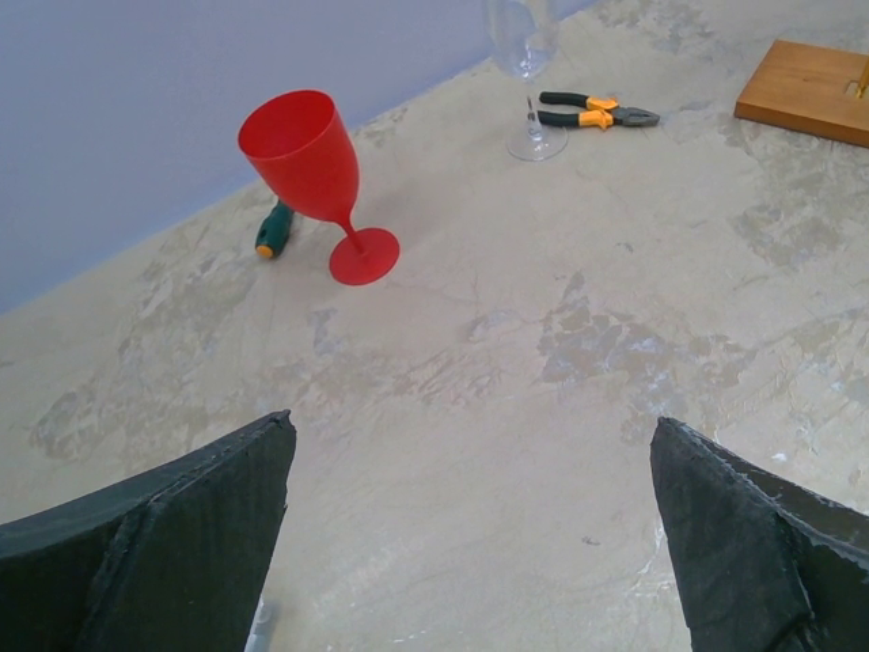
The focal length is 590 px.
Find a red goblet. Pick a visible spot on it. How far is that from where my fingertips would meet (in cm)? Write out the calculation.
Where the fingertips would meet: pixel (473, 427), depth: about 14.8 cm
Red goblet: pixel (306, 163), depth: about 44.9 cm
Forward = object depth - fingertip depth = 44.9 - 14.8 = 30.1 cm
Right of the fingertips: about -14.5 cm
Down from the fingertips: about -15.3 cm
Distance = sqrt(forward^2 + right^2 + down^2) = sqrt(30.1^2 + (-14.5)^2 + (-15.3)^2) = 36.7 cm
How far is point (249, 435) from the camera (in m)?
0.12
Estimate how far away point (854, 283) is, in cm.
48.7
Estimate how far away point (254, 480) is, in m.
0.12
